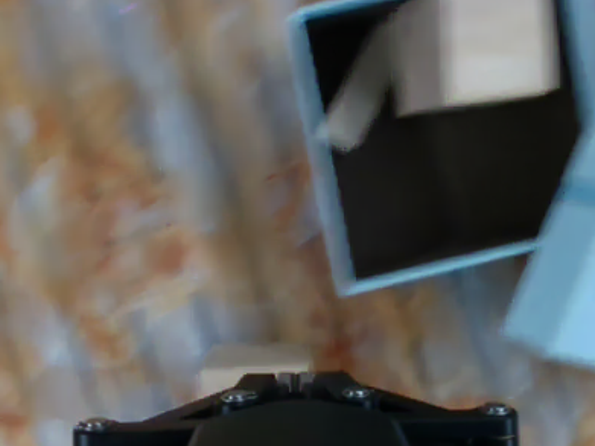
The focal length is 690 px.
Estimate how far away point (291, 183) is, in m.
0.428
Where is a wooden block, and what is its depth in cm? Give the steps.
Position in the image: (475, 47)
Endpoints: (392, 53), (555, 30)
Apparent span = √((555 - 392)² + (53 - 30)²) = 165 px
Real span ≈ 8.6 cm
Distance from the camera = focal length × real span / apparent span = 690 × 8.6 / 165 = 36.0 cm
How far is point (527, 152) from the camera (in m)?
0.421
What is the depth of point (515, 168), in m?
0.422
